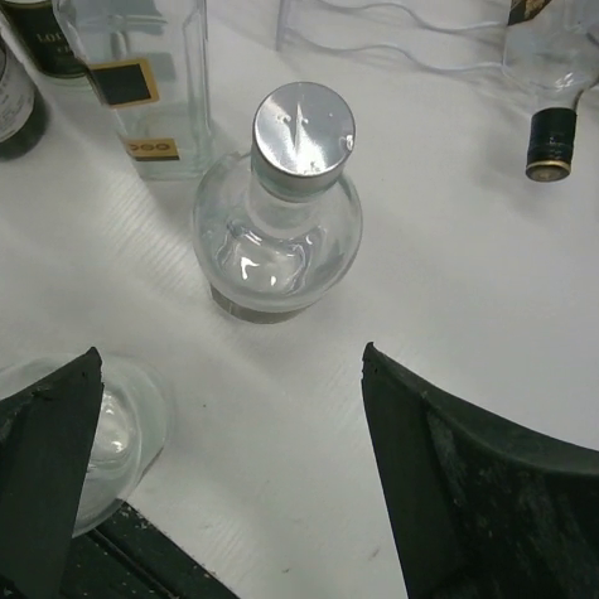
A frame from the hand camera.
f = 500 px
Is this statement false or true: the bottle @ <276, 207> is not to the right of the dark cap @ <554, 125>?
Answer:
True
Suppose the dark cap @ <554, 125> were placed in the bottle @ <276, 207>'s spot. Would it appear smaller in the camera image than it does now?
Answer:
No
Suppose the dark cap @ <554, 125> stays put and the bottle @ <276, 207> gets nudged toward it. Seen from the camera, does the bottle @ <276, 207> slide right or left?
Answer:
Right
